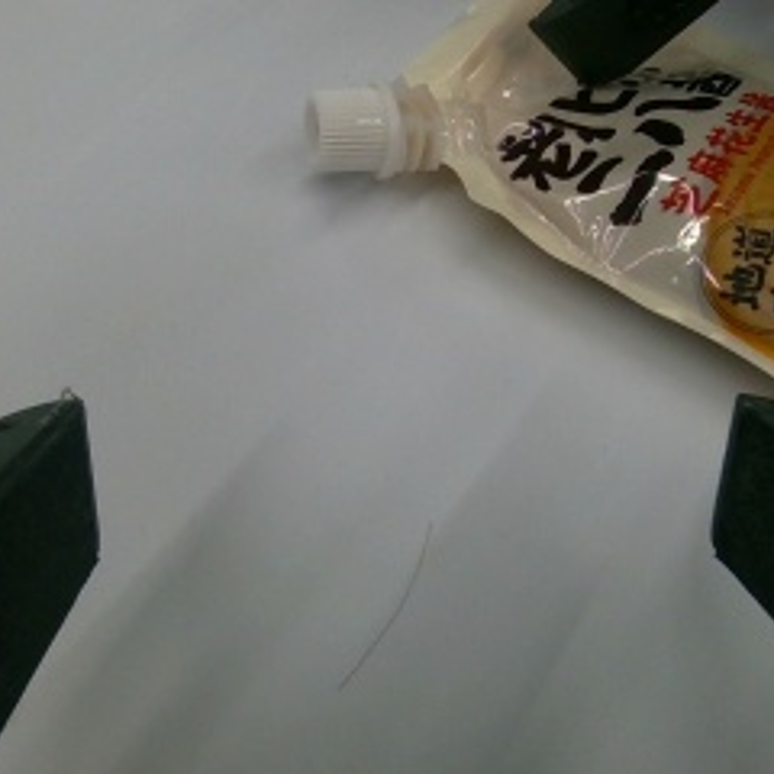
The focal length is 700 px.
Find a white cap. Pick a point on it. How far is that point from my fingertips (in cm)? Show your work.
Where the fingertips would meet: pixel (388, 434), depth ≈ 11.4 cm
White cap: pixel (356, 127), depth ≈ 14.9 cm
Ahead = object depth - fingertip depth = 14.9 - 11.4 = 3.5 cm
Right of the fingertips ≈ -0.4 cm
Down from the fingertips ≈ -6.3 cm
Total distance = √(ahead² + right² + down²) = √(3.5² + (-0.4)² + (-6.3)²) = 7.2 cm
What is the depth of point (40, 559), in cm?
7.6
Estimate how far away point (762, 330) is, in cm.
12.7
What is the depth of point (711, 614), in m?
0.112
